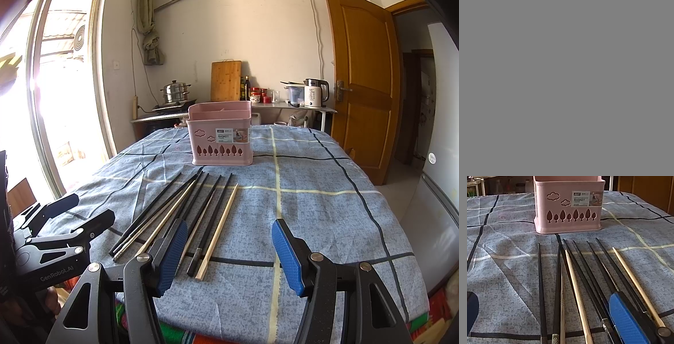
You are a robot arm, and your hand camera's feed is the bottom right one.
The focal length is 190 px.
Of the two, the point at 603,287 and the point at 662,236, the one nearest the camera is the point at 603,287.
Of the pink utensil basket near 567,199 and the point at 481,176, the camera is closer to the pink utensil basket near 567,199.
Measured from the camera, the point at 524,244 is 336 mm away.
